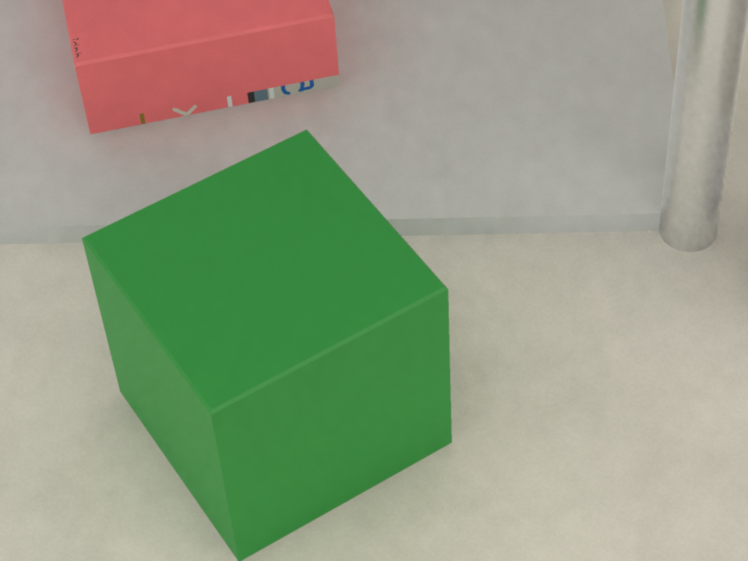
Question: What's the depth to the block seen at (275,340)?
Answer: That's 423 millimeters.

Question: which is deeper the spot at (174,230) or the spot at (411,54)
Answer: The spot at (411,54).

Question: Work out how far the spot at (203,430) is from the camera's viewpoint.
Answer: I'd say 425 millimeters.

Question: What's the camera's distance to the spot at (593,542)?
Answer: It's about 458 millimeters away.

Question: Does the spot at (227,528) lie beyond 800 millimeters of the camera?
Answer: No.

Question: What's the depth to the spot at (282,396)?
Answer: 422 millimeters.

Question: Please tell me the depth of the spot at (735,439) as seen from the camera.
Answer: The camera is 476 millimeters from the spot at (735,439).

